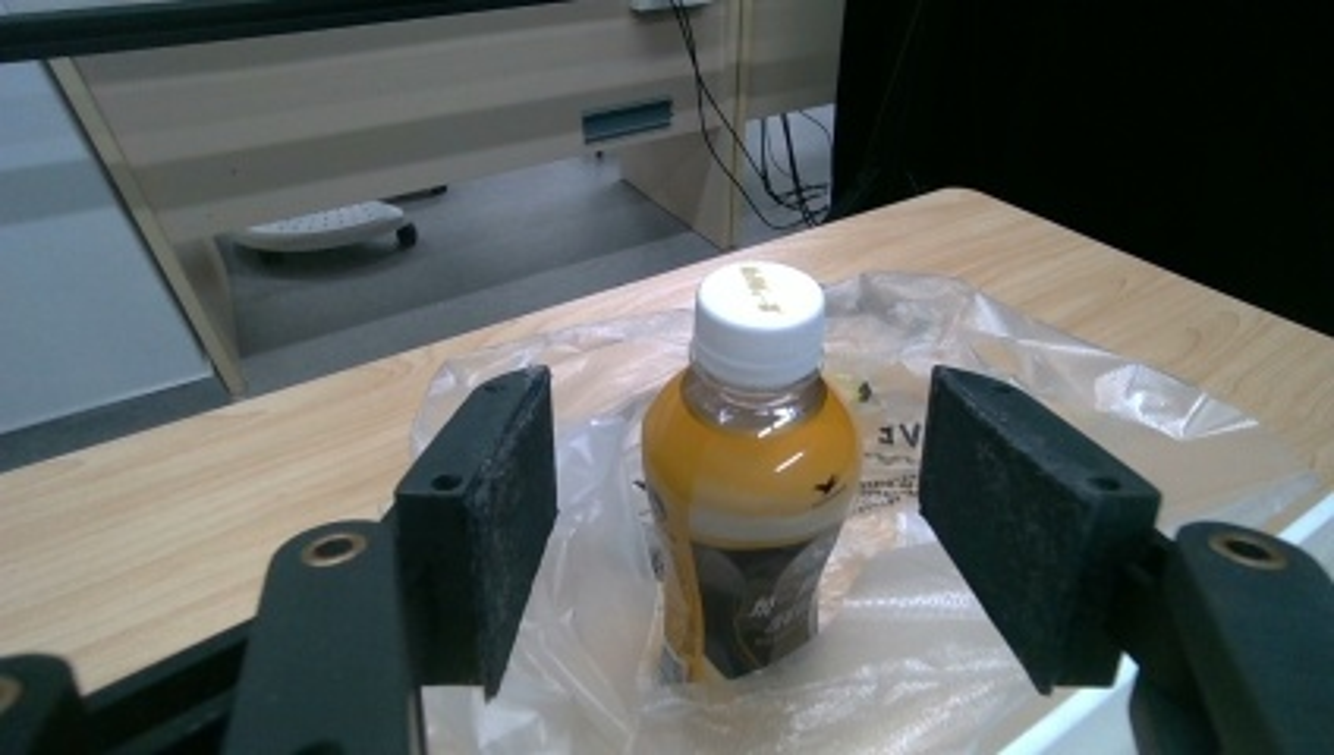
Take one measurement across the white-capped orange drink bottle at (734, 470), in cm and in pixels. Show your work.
Real size ≈ 5.3 cm
Edges: (645, 480), (858, 458)
Size in the image = sqrt((858 - 645)^2 + (480 - 458)^2) = 214 px
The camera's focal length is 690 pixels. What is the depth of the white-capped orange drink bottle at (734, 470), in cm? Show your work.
Depth = focal length * real size / size in the image = 690 * 5.3 / 214 = 17.1 cm
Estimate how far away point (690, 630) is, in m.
0.197
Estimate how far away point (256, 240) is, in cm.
164.1
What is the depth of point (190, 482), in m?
0.338
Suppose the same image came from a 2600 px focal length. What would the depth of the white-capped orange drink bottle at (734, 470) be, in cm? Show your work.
Depth = focal length * real size / size in the image = 2600 * 5.3 / 214 = 64.4 cm
